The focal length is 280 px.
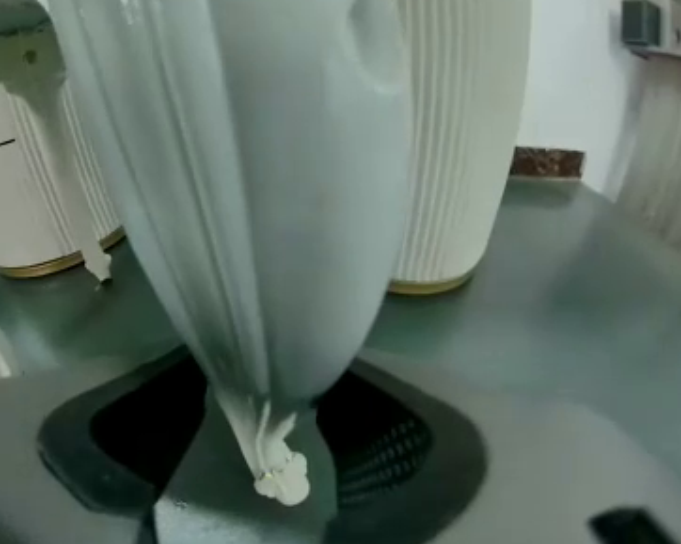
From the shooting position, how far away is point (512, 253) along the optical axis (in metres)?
0.50

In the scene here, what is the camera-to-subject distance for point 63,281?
0.30 m

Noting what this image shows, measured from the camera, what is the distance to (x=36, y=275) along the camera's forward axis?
0.29 meters

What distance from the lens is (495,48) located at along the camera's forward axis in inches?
6.47

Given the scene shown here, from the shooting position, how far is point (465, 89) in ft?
0.61

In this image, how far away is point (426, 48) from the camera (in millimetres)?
167

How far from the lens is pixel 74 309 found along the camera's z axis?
0.28 metres

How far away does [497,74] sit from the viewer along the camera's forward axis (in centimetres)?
18.0

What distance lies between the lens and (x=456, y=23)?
0.15 m
